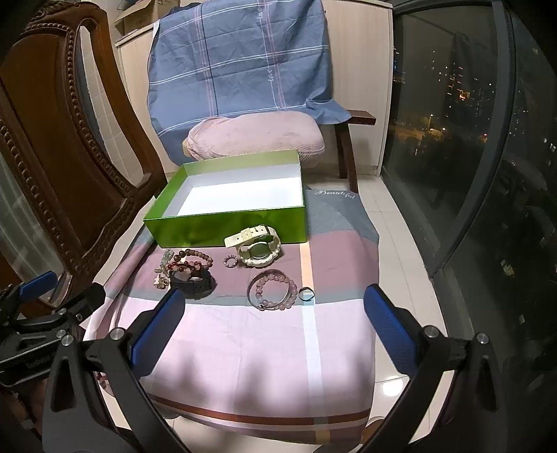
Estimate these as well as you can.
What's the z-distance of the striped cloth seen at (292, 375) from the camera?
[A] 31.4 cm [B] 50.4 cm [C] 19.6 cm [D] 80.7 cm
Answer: C
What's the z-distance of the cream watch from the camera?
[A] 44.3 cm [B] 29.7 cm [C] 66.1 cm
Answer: B
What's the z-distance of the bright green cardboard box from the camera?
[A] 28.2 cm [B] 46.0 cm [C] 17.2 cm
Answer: B
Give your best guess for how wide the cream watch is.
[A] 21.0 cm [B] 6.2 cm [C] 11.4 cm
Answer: B
